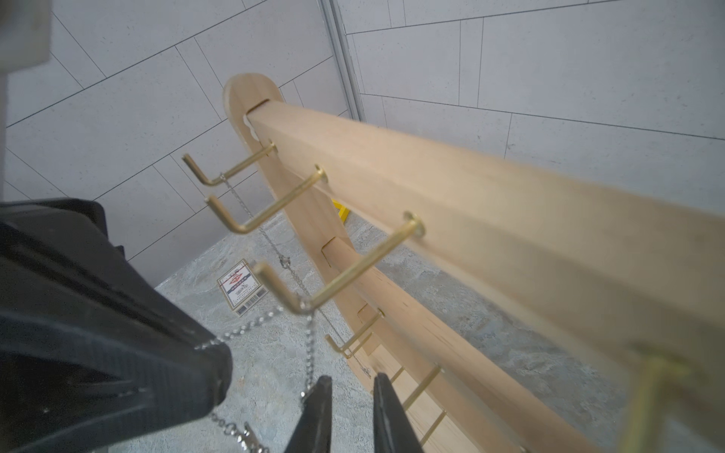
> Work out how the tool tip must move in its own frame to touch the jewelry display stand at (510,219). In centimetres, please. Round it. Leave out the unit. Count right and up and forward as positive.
+2, +7, -3
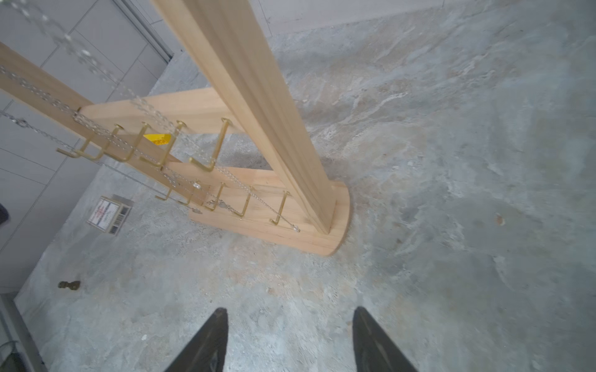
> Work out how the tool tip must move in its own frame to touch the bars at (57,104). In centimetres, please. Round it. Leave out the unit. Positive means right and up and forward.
-20, +7, +13
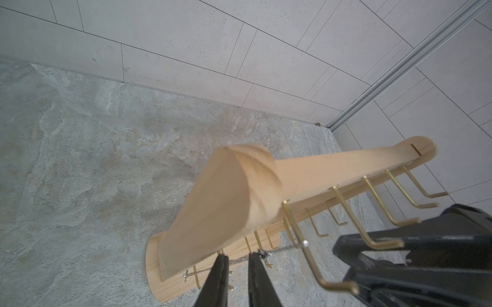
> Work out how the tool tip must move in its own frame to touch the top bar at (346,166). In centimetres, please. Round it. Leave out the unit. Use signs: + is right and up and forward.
+6, +4, +2
